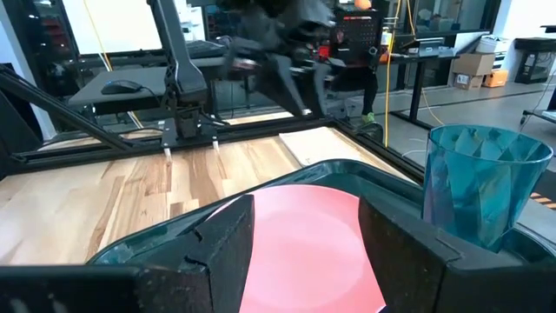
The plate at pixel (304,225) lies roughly 0.286 meters from the fingertips.
